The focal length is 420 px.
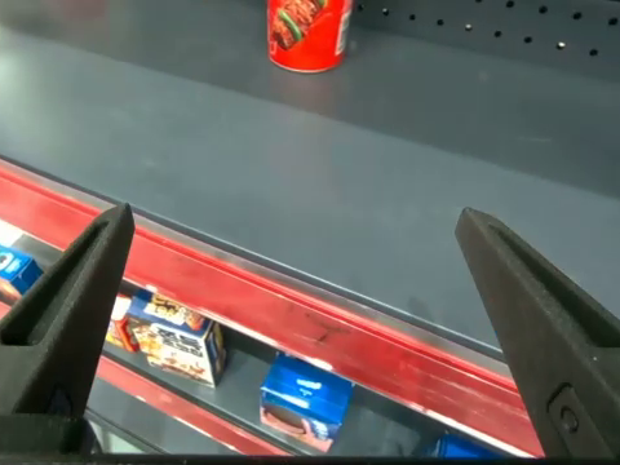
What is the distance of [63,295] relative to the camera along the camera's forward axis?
0.273 ft

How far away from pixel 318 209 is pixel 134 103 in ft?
0.584

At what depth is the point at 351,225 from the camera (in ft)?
0.925

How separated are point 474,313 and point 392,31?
30.2cm

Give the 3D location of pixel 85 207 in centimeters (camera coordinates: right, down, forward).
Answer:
(-15.1, -1.7, 27.2)

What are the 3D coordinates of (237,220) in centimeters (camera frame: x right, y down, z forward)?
(-4.8, -0.8, 27.3)

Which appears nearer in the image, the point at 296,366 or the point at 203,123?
the point at 203,123

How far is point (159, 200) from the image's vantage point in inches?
10.81

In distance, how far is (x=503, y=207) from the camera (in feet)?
1.012

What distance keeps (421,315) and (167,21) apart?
37.0 centimetres

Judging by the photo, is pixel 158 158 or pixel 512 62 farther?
pixel 512 62

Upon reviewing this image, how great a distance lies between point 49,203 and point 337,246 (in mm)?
202

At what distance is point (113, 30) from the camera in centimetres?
39.5

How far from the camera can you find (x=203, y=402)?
54.6cm

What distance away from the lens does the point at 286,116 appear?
0.340 metres

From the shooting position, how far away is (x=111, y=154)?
296 millimetres

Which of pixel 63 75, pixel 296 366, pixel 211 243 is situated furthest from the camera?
pixel 296 366
